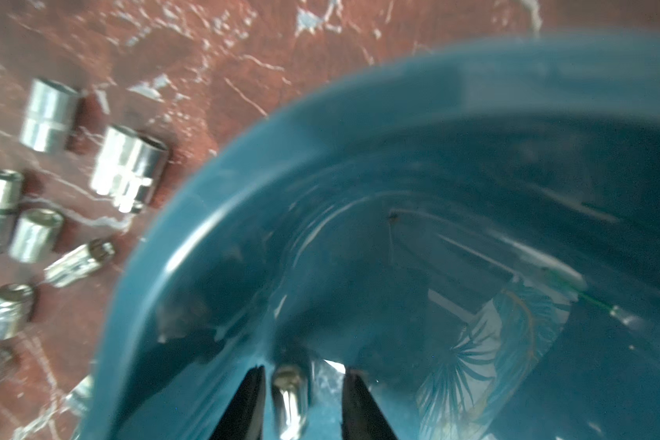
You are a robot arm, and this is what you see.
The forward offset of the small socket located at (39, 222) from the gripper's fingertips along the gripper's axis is 34 millimeters.
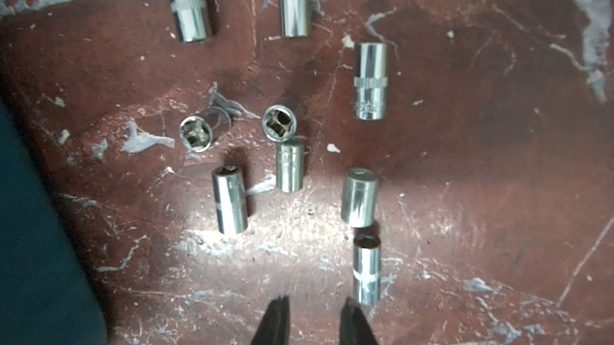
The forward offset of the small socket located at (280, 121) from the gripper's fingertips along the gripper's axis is 41 millimeters.
